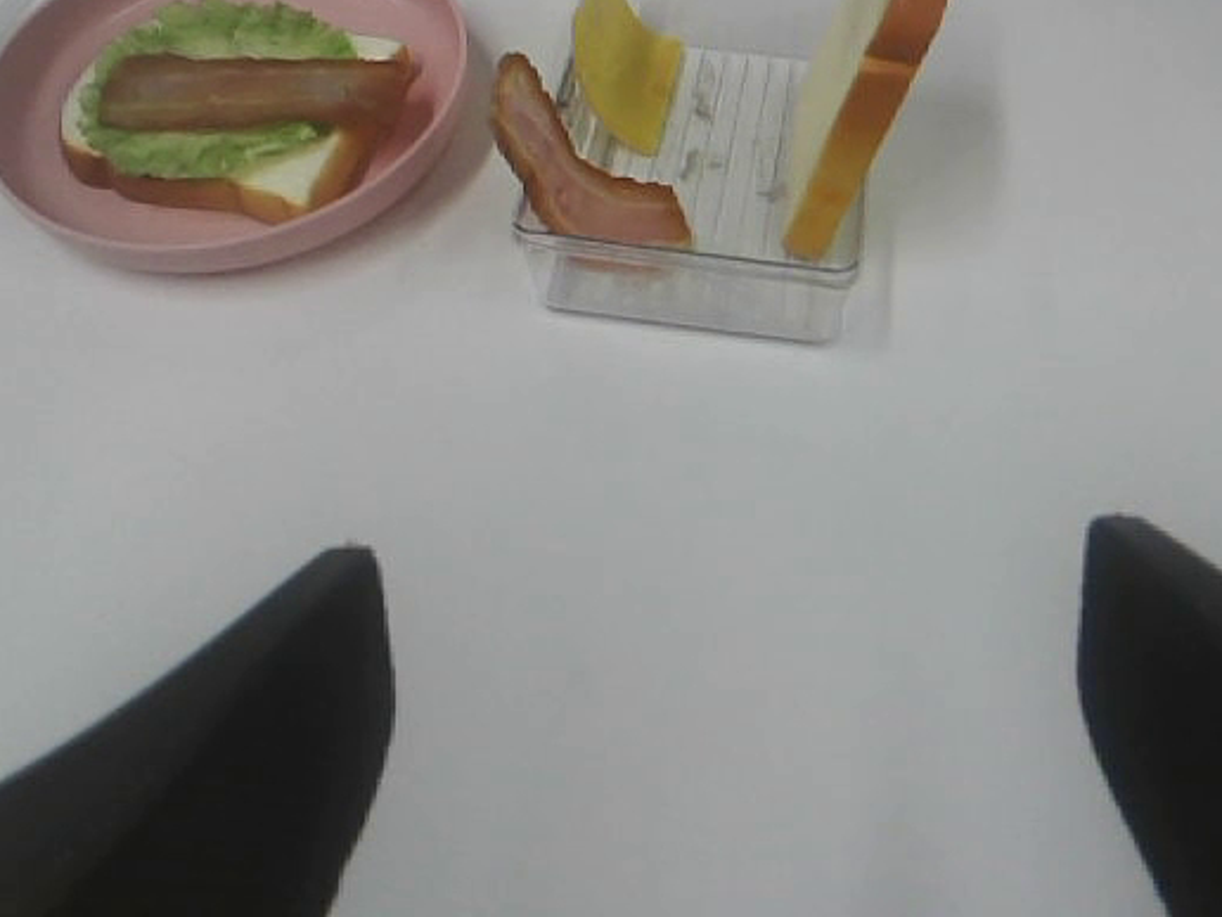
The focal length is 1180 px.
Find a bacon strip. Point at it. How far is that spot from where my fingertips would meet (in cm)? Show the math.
Where the fingertips would meet: pixel (720, 613), depth ~ 12.0 cm
Bacon strip: pixel (152, 93), depth ~ 50.6 cm
Forward = object depth - fingertip depth = 50.6 - 12.0 = 38.6 cm
Right of the fingertips ~ -24.0 cm
Down from the fingertips ~ -12.1 cm
Straight-line distance = sqrt(forward**2 + right**2 + down**2) = sqrt(38.6**2 + (-24.0)**2 + (-12.1)**2) = 47.0 cm
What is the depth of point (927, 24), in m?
0.413
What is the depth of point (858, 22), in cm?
44.8
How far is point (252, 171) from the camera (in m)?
0.485
